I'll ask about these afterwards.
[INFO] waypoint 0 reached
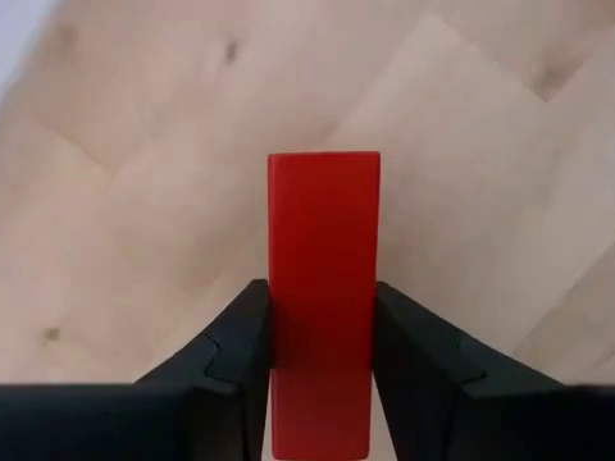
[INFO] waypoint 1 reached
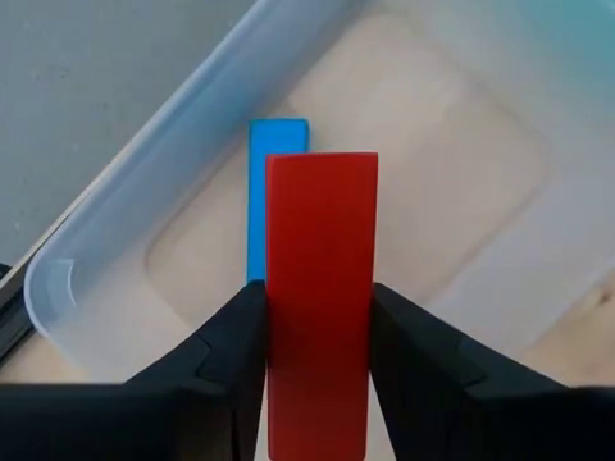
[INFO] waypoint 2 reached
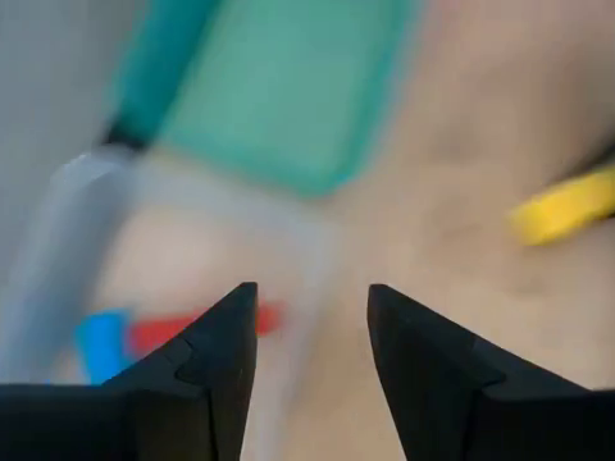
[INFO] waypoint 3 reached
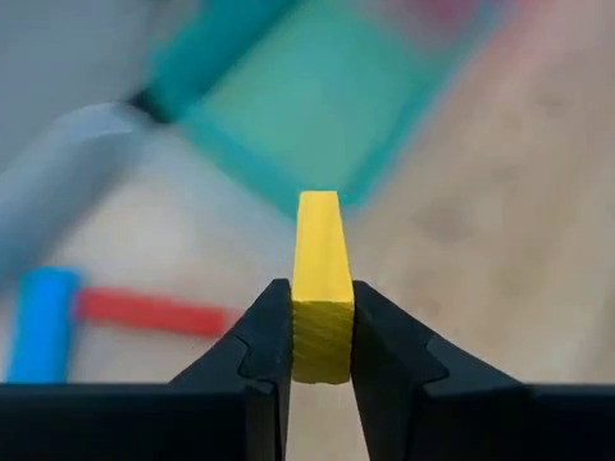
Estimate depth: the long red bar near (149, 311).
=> 21.8 cm.
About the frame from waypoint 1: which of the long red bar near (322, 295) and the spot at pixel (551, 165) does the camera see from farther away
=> The spot at pixel (551, 165).
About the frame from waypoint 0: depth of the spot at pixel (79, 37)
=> 12.3 cm.
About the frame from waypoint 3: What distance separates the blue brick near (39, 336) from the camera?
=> 19.3 cm.
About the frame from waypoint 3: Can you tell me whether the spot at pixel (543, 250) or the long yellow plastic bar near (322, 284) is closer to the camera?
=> The long yellow plastic bar near (322, 284).
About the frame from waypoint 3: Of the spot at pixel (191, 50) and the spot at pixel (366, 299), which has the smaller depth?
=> The spot at pixel (366, 299).
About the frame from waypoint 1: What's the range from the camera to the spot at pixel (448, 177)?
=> 18.2 cm.
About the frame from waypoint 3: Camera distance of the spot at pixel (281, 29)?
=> 28.9 cm.
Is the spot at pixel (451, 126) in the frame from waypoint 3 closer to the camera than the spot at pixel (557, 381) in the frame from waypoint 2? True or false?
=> False.
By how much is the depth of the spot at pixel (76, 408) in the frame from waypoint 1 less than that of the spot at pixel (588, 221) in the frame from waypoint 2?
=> 23.1 cm.
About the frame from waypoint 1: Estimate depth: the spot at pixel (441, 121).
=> 18.1 cm.
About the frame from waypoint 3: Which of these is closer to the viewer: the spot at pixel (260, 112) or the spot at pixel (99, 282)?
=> The spot at pixel (99, 282).
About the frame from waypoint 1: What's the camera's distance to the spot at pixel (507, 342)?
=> 18.5 cm.
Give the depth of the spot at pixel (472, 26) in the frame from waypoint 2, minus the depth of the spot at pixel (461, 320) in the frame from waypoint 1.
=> 9.8 cm.
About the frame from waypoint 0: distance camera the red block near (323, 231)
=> 9.3 cm.
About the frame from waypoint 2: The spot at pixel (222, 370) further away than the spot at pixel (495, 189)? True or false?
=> False.
